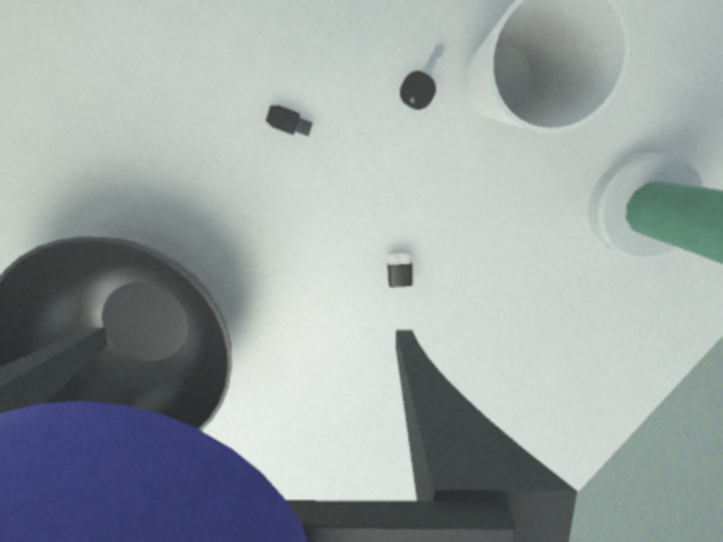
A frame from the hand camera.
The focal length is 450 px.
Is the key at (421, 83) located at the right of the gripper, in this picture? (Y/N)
Y
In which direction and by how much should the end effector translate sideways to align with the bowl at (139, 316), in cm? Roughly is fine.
It comes to 16 cm left.
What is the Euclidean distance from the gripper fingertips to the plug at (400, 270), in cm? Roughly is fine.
About 25 cm from the plug at (400, 270).
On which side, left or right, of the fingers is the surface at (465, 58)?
Right, that's it.
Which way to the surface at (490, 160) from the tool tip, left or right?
My answer: right.
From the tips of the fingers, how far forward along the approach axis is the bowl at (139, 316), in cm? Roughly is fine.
The bowl at (139, 316): 24 cm.
